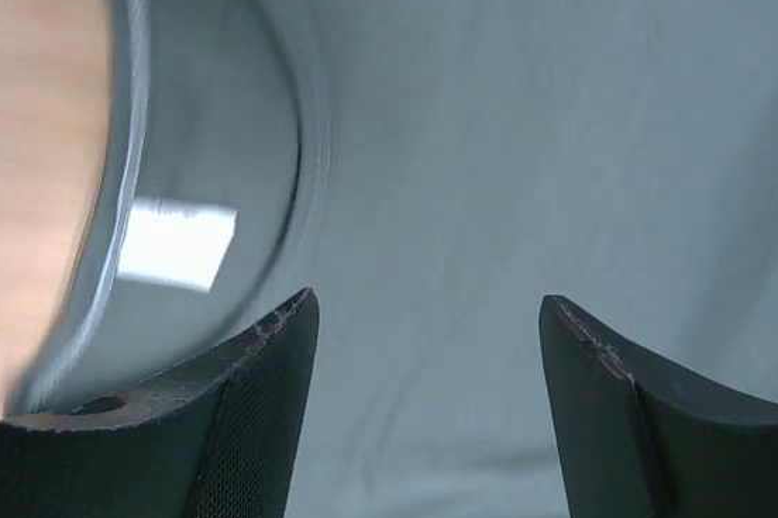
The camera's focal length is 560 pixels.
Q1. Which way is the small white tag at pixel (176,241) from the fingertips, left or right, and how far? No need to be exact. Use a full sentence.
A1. The lateral move that lines the hand up with the small white tag at pixel (176,241) is 8 centimetres to the left.

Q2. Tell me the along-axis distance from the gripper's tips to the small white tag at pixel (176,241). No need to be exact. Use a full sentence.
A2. The approach-axis offset between the TCP and the small white tag at pixel (176,241) is 3 centimetres.

